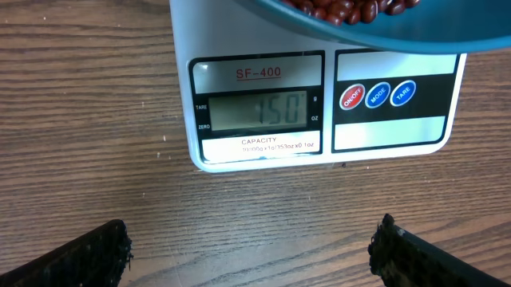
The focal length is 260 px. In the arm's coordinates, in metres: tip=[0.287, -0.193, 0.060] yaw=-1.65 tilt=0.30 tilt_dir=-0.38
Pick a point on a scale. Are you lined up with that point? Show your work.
Scale: pixel (299, 100)
Going straight down, the gripper lands at: (244, 179)
Error right in the image ≈ 0.028 m
Error up in the image ≈ 0.049 m
Image right, in the arm's axes = (cos(yaw), sin(yaw)) = (cos(-1.65), sin(-1.65)) = (-0.079, -0.997)
Image up, in the arm's axes = (-sin(yaw), cos(yaw)) = (0.997, -0.079)
Move = error right · image right + error up · image up = 0.028 · (-0.079, -0.997) + 0.049 · (0.997, -0.079) = (0.047, -0.032) m
Target = tip + move = (0.287, -0.193) + (0.047, -0.032) = (0.334, -0.225) m
Distance to move = √(0.047² + (-0.032)²) = 0.057 m
Lined up (within 0.02 m)? 0.057 ≥ 0.02, so no
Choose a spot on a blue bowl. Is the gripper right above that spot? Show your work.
Blue bowl: pixel (477, 17)
Going straight down, the gripper lands at: (244, 179)
Error right in the image ≈ 0.066 m
Error up in the image ≈ 0.074 m
Image right, in the arm's axes = (cos(yaw), sin(yaw)) = (cos(-1.65), sin(-1.65)) = (-0.079, -0.997)
Image up, in the arm's axes = (-sin(yaw), cos(yaw)) = (0.997, -0.079)
Move = error right · image right + error up · image up = 0.066 · (-0.079, -0.997) + 0.074 · (0.997, -0.079) = (0.069, -0.072) m
Target = tip + move = (0.287, -0.193) + (0.069, -0.072) = (0.356, -0.265) m
Distance to move = √(0.069² + (-0.072)²) = 0.100 m
Lined up (within 0.02 m)? 0.100 ≥ 0.02, so no
